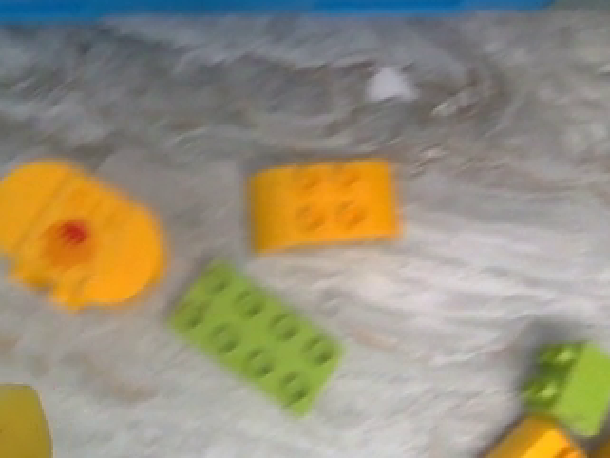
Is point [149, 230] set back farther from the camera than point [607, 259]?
nope
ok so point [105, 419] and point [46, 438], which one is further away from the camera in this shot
point [105, 419]
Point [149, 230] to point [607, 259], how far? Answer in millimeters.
201 millimetres
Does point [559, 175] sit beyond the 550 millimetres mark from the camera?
nope
